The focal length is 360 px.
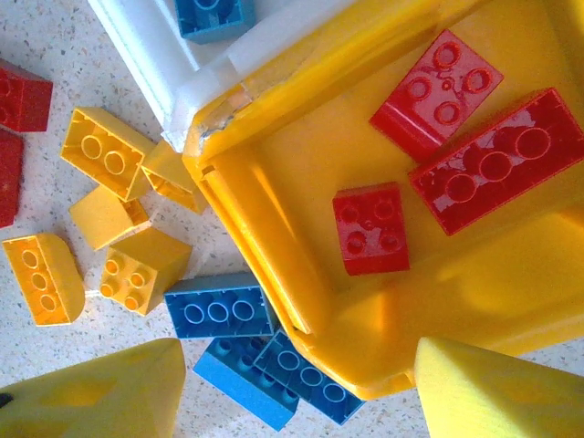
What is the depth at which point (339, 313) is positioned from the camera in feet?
0.615

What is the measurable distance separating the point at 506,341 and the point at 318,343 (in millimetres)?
80

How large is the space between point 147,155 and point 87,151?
39 millimetres

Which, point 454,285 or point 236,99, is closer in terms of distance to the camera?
point 236,99

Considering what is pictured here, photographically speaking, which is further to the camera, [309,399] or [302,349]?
[309,399]

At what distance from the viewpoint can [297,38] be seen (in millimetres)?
104

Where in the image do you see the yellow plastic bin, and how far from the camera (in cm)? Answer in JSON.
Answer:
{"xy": [265, 246], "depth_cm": 16.5}

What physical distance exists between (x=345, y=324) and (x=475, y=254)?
2.85 inches

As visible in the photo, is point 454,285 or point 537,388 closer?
point 537,388

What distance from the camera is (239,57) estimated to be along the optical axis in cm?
11.0

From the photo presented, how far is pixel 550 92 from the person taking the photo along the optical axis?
137 mm

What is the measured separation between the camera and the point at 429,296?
162mm

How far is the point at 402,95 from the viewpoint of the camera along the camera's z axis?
15.3 cm

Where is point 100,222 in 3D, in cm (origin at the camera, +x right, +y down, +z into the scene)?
(-11.8, 0.0, 21.8)

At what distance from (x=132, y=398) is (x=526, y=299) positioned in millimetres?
128

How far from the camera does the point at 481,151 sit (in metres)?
0.150

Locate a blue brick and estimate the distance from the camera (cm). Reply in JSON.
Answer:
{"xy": [214, 14], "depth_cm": 16.1}

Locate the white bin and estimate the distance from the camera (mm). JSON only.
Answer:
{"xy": [146, 64], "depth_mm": 154}

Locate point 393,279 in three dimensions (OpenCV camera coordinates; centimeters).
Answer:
(5.4, 3.1, 19.3)

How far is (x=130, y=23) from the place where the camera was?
0.490 feet
